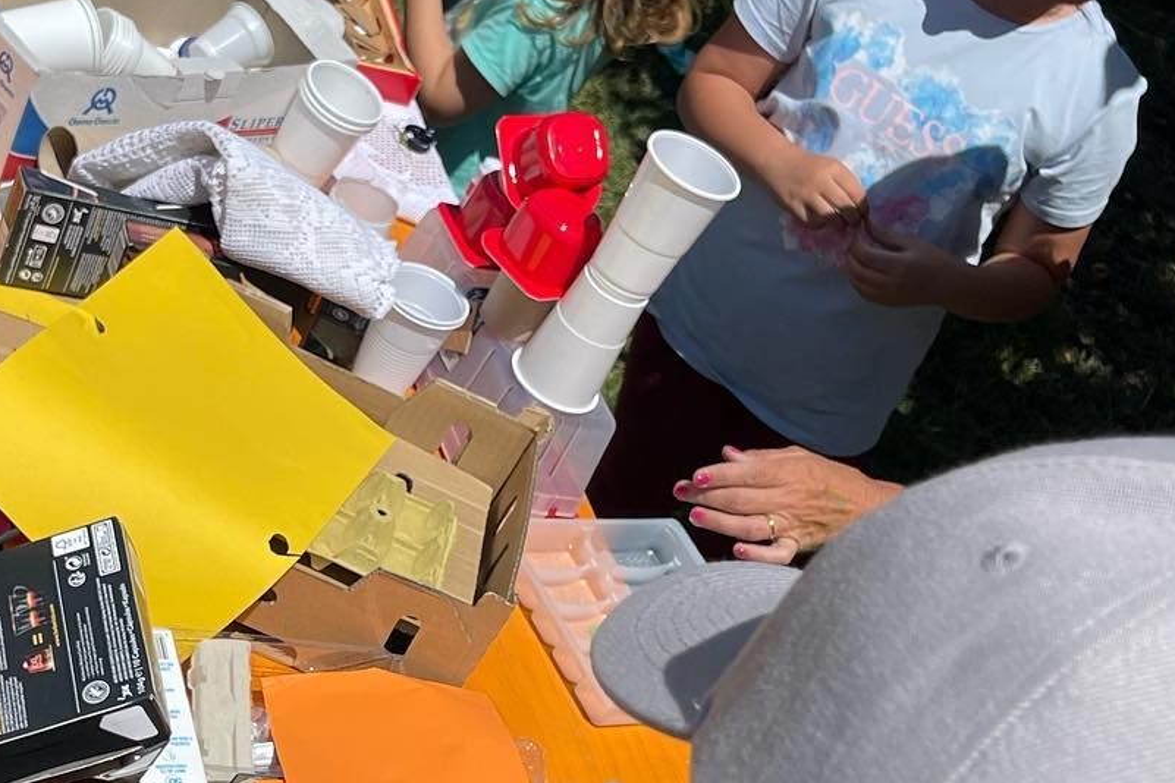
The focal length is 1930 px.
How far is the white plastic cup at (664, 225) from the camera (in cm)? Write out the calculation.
Edges: (701, 141), (626, 293)
Real span ≈ 21.0 cm
Span in the image = √((701 - 626)² + (293 - 141)²) = 169 px
Distance from the camera = focal length · real span / span in the image = 1930 · 21.0 / 169 = 239.8 cm
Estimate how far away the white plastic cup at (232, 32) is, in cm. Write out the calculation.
Edges: (183, 48), (274, 48)
Real span ≈ 13.7 cm
Span in the image = 274 - 183 = 91 px
Distance from the camera = focal length · real span / span in the image = 1930 · 13.7 / 91 = 290.6 cm
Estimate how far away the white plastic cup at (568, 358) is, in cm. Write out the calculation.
Edges: (636, 303), (583, 414)
Real span ≈ 15.6 cm
Span in the image = √((636 - 583)² + (414 - 303)²) = 123 px
Distance from the camera = focal length · real span / span in the image = 1930 · 15.6 / 123 = 244.8 cm
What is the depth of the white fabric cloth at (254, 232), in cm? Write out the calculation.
Edges: (89, 149), (389, 304)
Real span ≈ 41.8 cm
Span in the image = √((389 - 89)² + (304 - 149)²) = 338 px
Distance from the camera = focal length · real span / span in the image = 1930 · 41.8 / 338 = 238.7 cm
